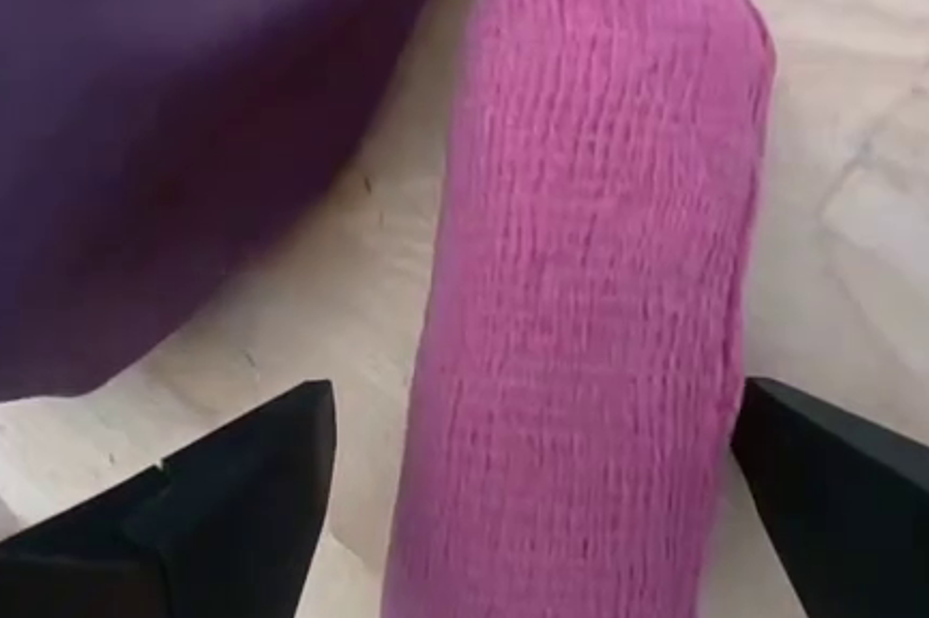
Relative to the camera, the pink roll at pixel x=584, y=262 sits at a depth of 8 centimetres.
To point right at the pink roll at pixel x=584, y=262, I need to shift 0 centimetres right and 3 centimetres up.
